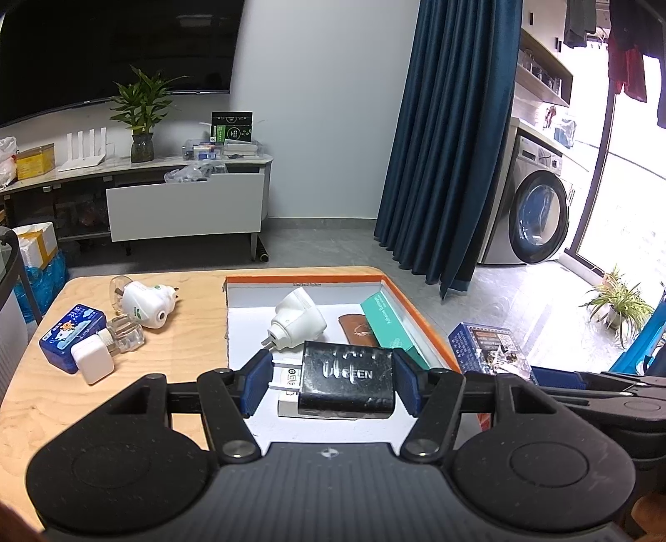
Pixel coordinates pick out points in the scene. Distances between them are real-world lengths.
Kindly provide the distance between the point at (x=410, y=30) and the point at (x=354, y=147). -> 0.78 m.
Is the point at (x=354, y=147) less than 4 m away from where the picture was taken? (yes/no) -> Yes.
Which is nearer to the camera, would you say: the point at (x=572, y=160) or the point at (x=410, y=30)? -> The point at (x=410, y=30).
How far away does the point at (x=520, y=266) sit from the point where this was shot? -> 1.87 m.
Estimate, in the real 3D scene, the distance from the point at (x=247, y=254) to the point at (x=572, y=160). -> 2.24 m.
